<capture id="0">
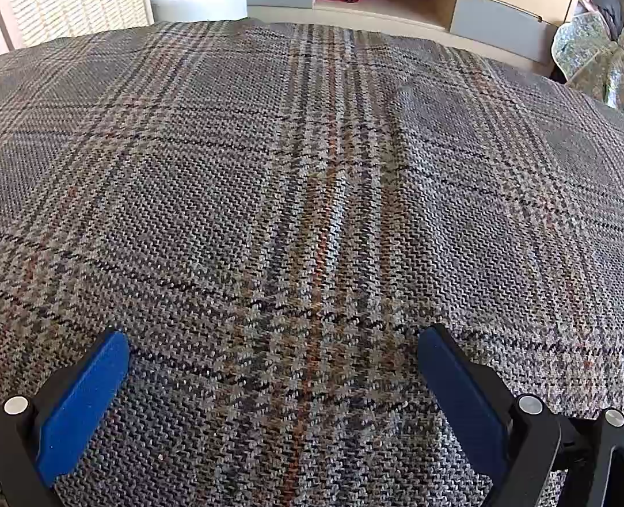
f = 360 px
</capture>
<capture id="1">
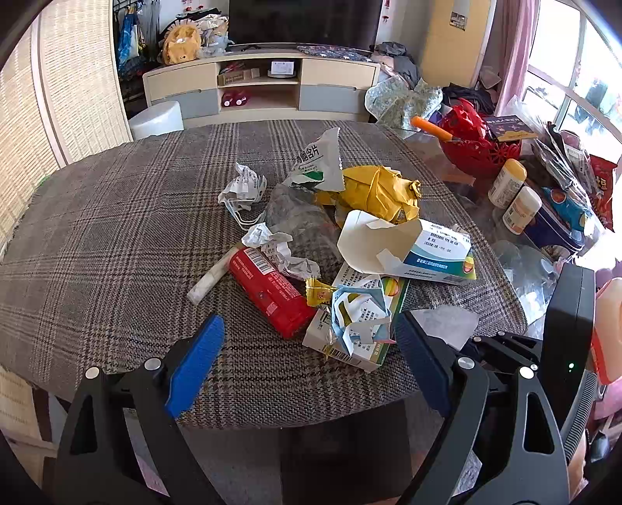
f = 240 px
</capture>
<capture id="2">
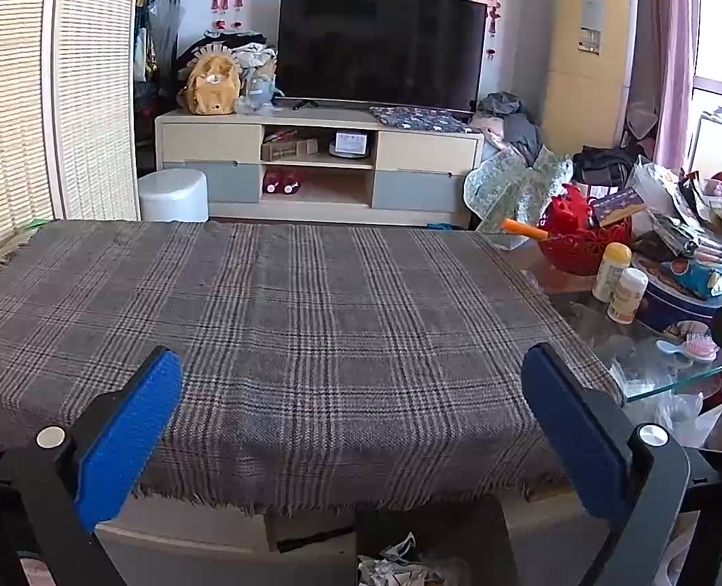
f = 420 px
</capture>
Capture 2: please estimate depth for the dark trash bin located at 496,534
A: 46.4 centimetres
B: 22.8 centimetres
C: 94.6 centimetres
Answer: A
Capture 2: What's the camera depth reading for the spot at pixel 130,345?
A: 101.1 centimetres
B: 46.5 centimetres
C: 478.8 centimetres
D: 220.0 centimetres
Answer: B
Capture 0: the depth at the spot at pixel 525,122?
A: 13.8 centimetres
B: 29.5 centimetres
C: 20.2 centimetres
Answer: C
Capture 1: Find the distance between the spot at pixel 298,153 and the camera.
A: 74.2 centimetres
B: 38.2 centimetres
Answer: B
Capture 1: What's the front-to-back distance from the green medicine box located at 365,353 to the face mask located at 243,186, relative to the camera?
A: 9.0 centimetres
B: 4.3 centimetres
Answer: A
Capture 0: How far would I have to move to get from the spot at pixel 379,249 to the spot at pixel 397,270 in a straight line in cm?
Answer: 1.1 centimetres.
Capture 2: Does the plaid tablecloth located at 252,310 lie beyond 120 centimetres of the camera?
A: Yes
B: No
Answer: B
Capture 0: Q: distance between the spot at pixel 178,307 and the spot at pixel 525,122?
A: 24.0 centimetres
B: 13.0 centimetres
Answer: A
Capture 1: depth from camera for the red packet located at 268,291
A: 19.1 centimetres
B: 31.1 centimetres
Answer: A
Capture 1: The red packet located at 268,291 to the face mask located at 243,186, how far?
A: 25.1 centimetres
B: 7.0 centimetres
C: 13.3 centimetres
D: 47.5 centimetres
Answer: C
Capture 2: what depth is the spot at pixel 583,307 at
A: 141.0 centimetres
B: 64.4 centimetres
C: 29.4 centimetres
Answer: B
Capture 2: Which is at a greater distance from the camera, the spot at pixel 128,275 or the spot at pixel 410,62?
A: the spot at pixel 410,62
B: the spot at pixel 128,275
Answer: A
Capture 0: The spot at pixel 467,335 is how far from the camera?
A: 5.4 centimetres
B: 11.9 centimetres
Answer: B
